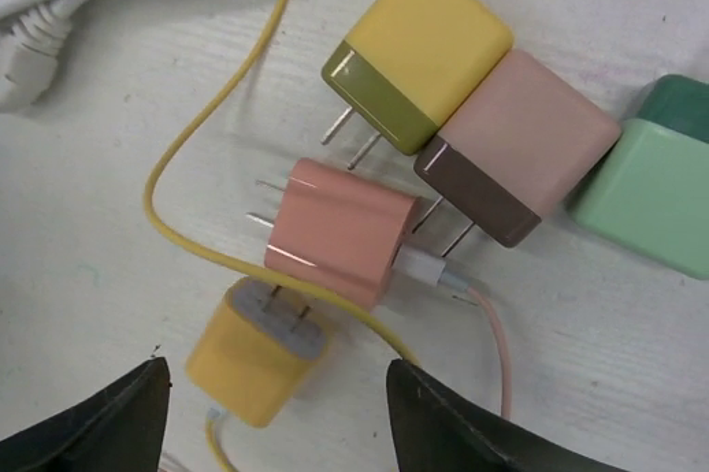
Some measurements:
Operator: If the robot picked up the teal plug at 643,203, which horizontal direction would it need to carry it to reach the yellow plug at 263,341?
Robot: Left
Operator: Tell me whether the yellow plug at 263,341 needs to go down or up in the image to reach the teal plug at 643,203.
Robot: Up
Operator: After a forward step of 2 cm, would the gripper's fingertips sit short of the teal plug at 643,203?
Robot: Yes
